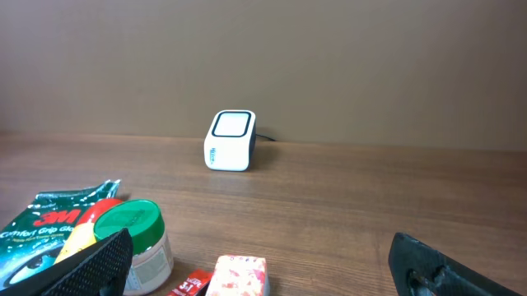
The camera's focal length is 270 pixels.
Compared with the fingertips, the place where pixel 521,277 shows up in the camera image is lower.
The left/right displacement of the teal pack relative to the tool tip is 30.4 cm to the left.
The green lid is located 23.2 cm from the end effector's fingertips.
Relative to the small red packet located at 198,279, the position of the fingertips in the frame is higher.
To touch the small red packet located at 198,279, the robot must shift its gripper 6.8 cm to the left, 17.8 cm down and 12.9 cm forward.
